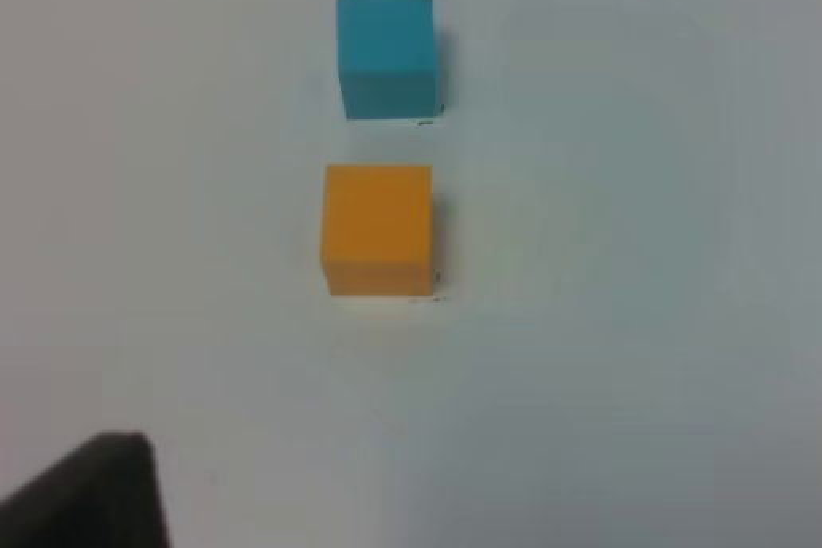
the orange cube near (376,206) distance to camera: 37 cm.
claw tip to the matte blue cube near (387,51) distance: 30 cm.
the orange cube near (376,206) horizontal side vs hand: Left.
